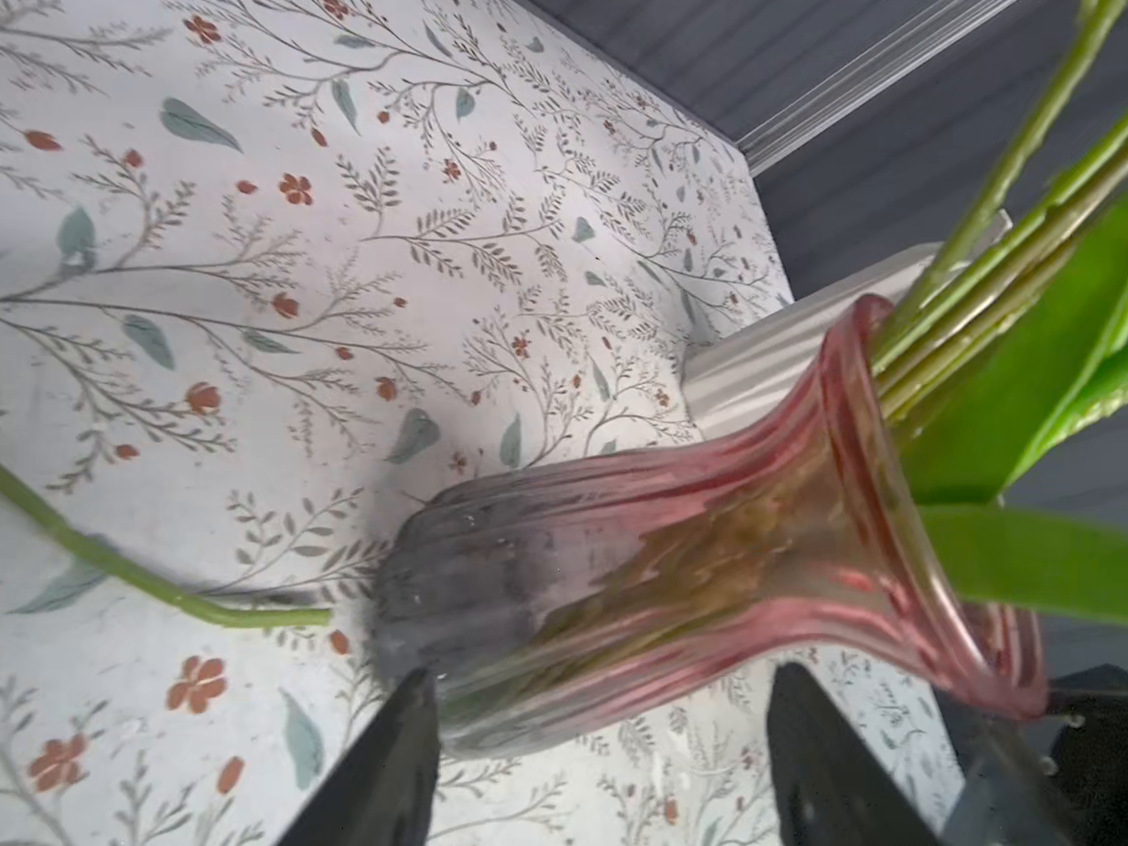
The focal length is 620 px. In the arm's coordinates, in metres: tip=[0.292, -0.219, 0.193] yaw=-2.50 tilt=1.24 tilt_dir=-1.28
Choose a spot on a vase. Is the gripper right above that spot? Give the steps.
Vase: pixel (673, 559)
Where the gripper would land: (196, 770)
Offset right in the image ≈ 0.064 m
Offset up in the image ≈ 0.044 m
Image right, in the arm's axes = (cos(yaw), sin(yaw)) = (cos(-2.50), sin(-2.50)) = (-0.801, -0.598)
Image up, in the arm's axes = (-sin(yaw), cos(yaw)) = (0.598, -0.801)
Move = offset right × image right + offset up × image up = 0.064 × (-0.801, -0.598) + 0.044 × (0.598, -0.801) = (-0.025, -0.074) m
Target = tip + move = (0.292, -0.219) + (-0.025, -0.074) = (0.267, -0.293) m
Length of the move = √((-0.025)² + (-0.074)²) = 0.078 m
Lined up (within 0.02 m)? 0.078 ≥ 0.02, so no
